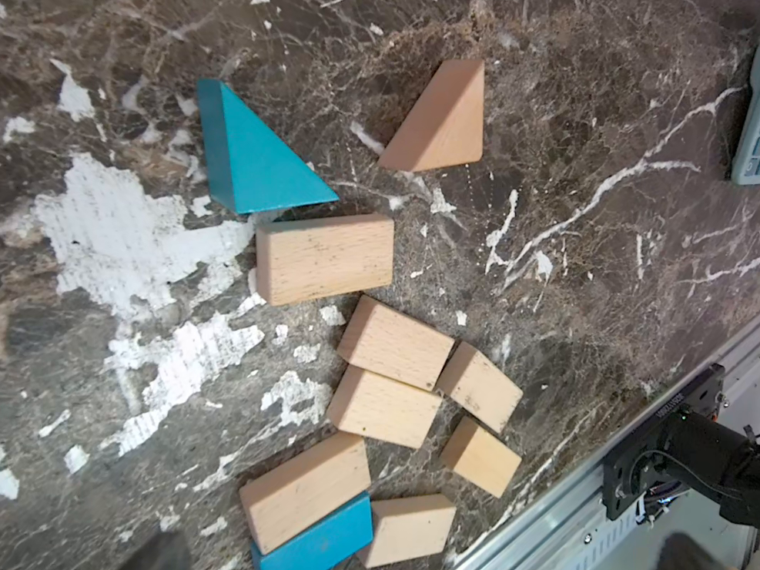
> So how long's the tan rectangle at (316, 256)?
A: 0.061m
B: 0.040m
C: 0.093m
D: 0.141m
A
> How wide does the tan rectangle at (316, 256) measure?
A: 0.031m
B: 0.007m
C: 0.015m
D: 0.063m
A
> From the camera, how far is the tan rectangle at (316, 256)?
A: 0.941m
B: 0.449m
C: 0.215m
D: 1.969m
C
